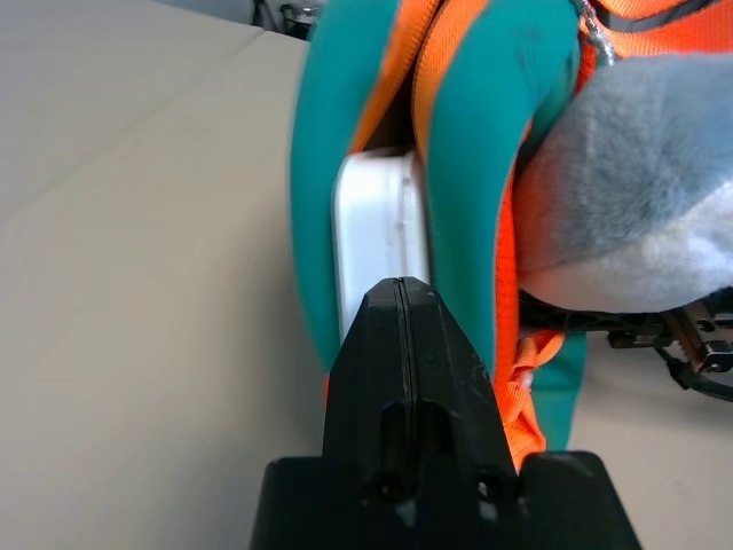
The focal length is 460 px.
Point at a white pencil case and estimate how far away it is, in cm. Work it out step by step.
Location: (378, 242)
Opposite edges: (334, 248), (427, 241)
Apparent span = sqrt((427 - 334)**2 + (248 - 241)**2) = 93 px
Real span ~ 2.9 cm
Depth = focal length * real span / apparent span = 460 * 2.9 / 93 = 14.3 cm
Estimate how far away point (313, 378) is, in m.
0.30
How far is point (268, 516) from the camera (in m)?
0.06
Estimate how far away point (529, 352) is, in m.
0.21
